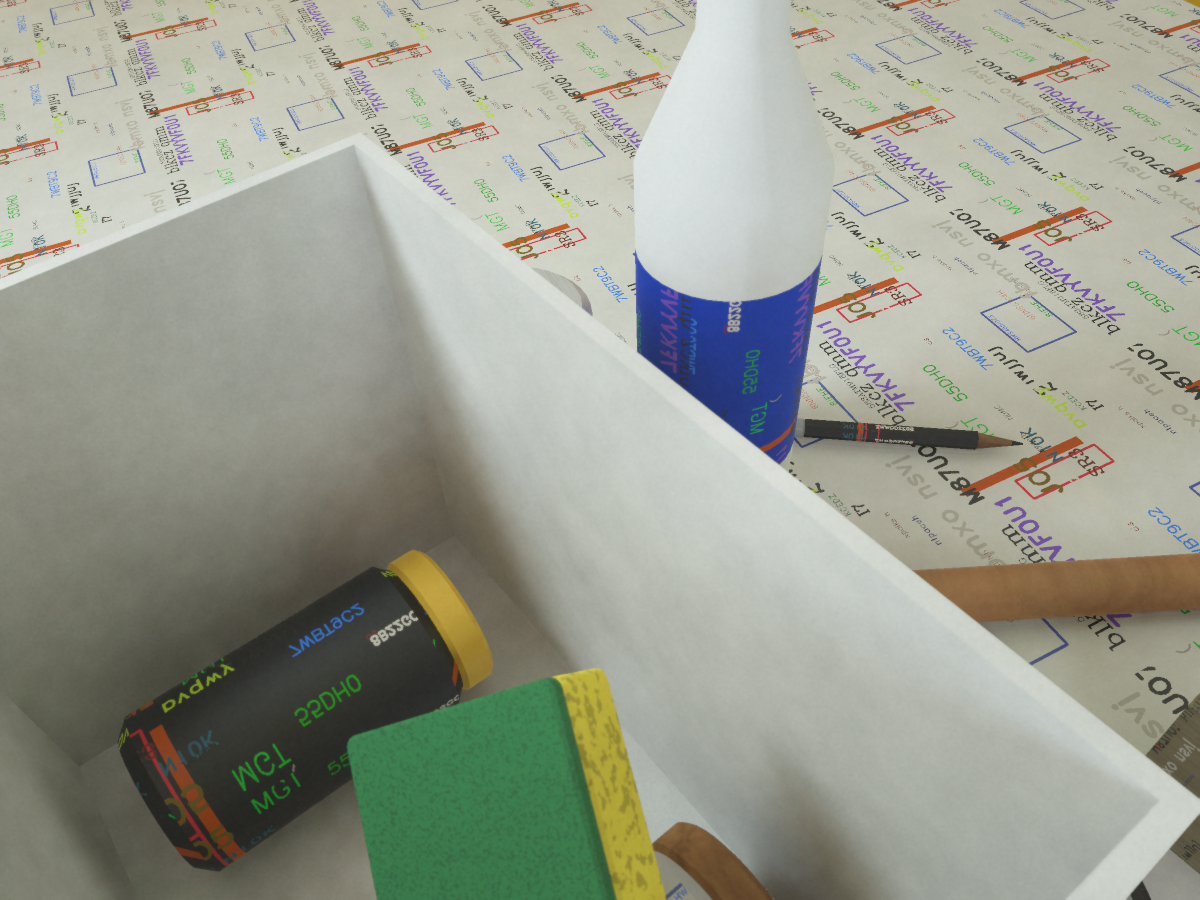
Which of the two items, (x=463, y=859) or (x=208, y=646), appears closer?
(x=463, y=859)

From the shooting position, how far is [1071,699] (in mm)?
183

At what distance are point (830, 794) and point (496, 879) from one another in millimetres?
100

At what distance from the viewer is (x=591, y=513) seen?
1.050 ft

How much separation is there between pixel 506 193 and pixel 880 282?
0.878 ft

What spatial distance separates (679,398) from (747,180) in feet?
0.43

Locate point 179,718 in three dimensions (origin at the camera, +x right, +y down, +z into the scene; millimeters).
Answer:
(-152, 97, 352)

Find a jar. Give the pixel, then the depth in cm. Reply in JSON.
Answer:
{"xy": [299, 707], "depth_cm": 35.8}

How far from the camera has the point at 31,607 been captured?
352 millimetres

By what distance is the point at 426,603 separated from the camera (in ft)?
1.26

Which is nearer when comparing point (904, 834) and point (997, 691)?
point (997, 691)

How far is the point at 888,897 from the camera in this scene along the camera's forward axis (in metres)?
0.28

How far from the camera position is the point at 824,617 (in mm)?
231

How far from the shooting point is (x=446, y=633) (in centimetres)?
38.4

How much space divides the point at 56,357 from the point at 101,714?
0.17 metres

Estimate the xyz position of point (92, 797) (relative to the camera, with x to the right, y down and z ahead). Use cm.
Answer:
(-21.0, 14.4, 40.4)

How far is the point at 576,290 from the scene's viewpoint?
1.393 feet

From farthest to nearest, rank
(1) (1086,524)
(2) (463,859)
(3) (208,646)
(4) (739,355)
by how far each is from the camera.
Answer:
1. (1) (1086,524)
2. (3) (208,646)
3. (4) (739,355)
4. (2) (463,859)
